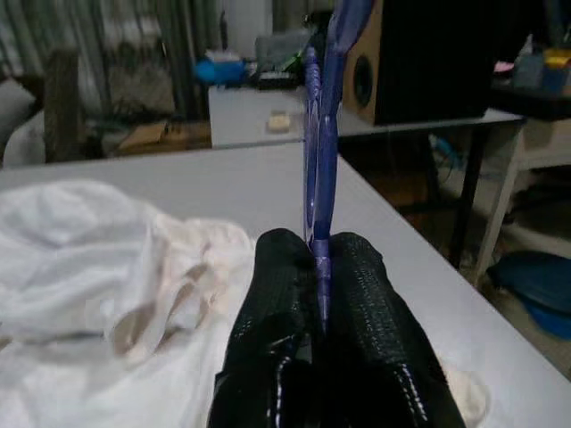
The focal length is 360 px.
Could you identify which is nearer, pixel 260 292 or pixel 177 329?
pixel 260 292

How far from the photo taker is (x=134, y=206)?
0.977 ft

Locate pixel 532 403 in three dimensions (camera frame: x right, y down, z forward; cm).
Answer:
(15.1, 11.7, 22.2)

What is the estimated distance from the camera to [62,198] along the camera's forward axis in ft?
1.037

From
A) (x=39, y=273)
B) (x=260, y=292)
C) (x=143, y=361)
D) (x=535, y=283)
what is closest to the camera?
(x=260, y=292)

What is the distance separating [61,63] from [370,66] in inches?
38.45

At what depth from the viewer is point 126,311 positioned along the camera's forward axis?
0.730ft

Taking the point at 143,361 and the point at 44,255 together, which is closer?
the point at 143,361

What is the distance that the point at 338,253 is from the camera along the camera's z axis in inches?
3.26

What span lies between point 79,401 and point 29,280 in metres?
0.102

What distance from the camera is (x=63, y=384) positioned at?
0.220 metres

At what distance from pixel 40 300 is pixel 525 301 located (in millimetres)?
977

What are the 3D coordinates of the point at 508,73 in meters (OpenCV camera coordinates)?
(0.559, -0.346, 0.901)

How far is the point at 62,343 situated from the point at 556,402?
1.041 feet

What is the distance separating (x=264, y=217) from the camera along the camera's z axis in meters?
0.441

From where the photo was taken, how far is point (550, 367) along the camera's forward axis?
24.7 centimetres

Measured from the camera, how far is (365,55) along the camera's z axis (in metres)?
0.801

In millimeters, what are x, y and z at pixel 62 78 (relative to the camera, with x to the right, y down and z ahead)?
(-715, -430, 1160)

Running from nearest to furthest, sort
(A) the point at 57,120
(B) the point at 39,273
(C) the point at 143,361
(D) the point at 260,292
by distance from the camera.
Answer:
(D) the point at 260,292 < (C) the point at 143,361 < (B) the point at 39,273 < (A) the point at 57,120

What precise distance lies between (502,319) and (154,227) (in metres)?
0.281

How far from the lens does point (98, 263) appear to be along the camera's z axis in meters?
0.263

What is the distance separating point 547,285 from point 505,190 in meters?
0.250
